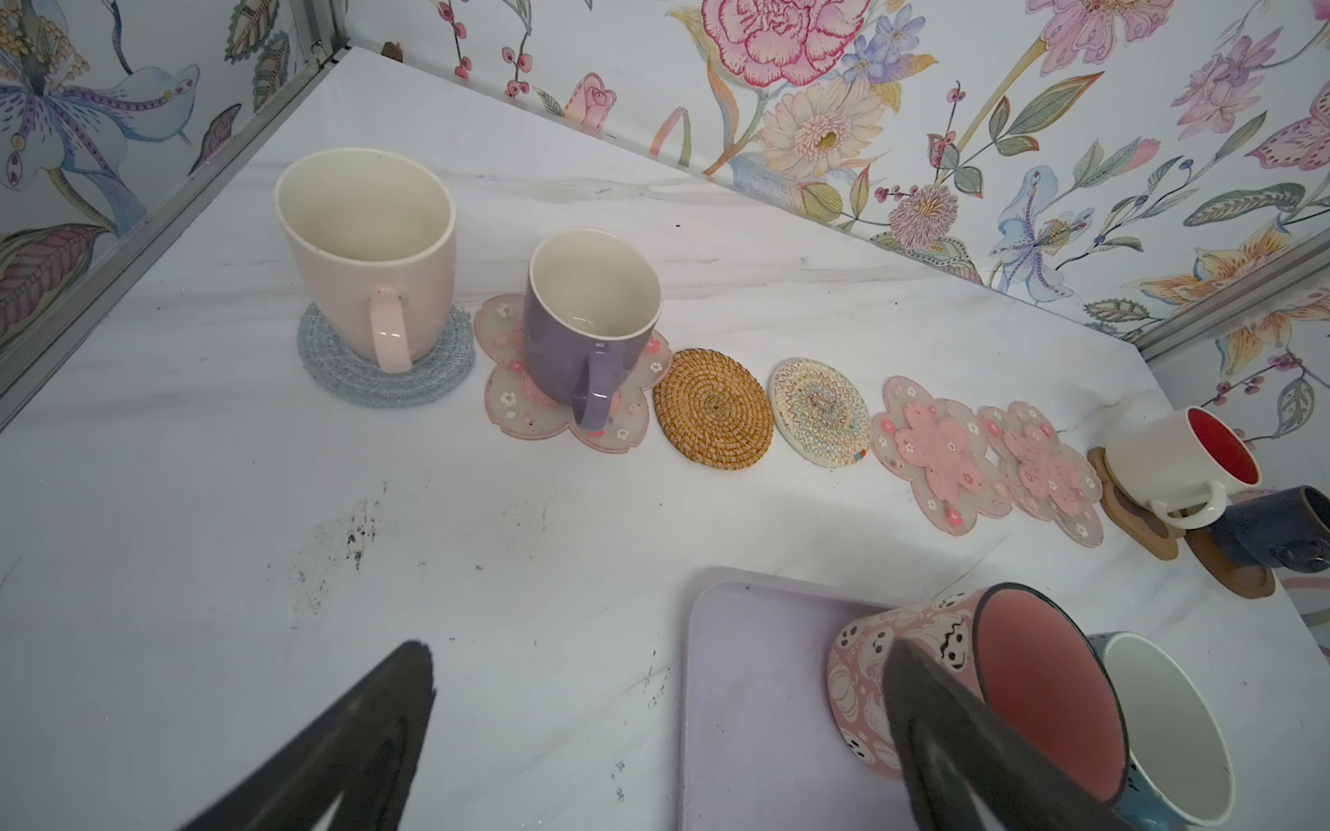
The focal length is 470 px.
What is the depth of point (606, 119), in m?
0.555
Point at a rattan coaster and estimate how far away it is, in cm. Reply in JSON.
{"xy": [713, 410], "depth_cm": 38.3}
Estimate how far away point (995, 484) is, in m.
0.455
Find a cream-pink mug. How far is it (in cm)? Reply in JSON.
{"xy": [367, 212], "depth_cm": 27.5}
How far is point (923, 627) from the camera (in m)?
0.247
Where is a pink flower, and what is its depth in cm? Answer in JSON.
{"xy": [778, 39], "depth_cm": 48.7}
